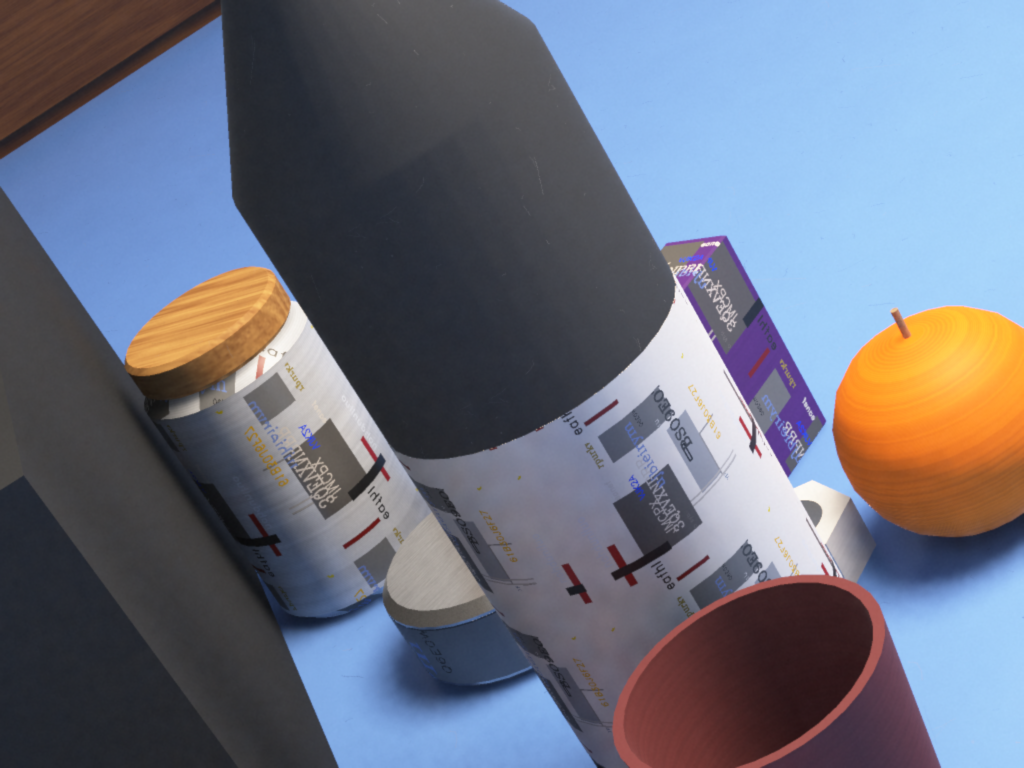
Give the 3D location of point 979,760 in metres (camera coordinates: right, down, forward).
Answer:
(0.129, 0.104, 0.646)

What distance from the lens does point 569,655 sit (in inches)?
24.62

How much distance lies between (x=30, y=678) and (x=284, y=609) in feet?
1.126

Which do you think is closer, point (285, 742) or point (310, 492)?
point (285, 742)

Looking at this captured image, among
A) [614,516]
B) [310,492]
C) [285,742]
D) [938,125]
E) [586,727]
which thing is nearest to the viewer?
[614,516]

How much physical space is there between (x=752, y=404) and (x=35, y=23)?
3.304 ft

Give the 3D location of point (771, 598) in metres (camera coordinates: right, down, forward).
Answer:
(0.066, 0.054, 0.595)

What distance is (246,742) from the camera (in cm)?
62.7

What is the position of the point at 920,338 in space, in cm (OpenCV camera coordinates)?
(12.3, -1.4, 71.0)

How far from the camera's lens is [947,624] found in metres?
0.703

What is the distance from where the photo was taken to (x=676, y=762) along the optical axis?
591mm

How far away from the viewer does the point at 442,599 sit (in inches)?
31.17

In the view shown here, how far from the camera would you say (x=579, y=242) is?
0.576 metres

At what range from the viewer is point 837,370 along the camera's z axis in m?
0.859

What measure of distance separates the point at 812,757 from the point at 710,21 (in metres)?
0.734

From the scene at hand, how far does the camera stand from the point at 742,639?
60.1 centimetres

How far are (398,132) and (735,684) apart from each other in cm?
16.8

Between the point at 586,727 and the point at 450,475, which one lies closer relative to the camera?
the point at 450,475

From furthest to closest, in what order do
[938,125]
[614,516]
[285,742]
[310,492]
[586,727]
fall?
[938,125]
[310,492]
[285,742]
[586,727]
[614,516]

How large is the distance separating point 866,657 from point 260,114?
201mm

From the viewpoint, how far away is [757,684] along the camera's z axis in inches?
23.82

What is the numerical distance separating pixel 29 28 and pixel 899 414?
1.112m
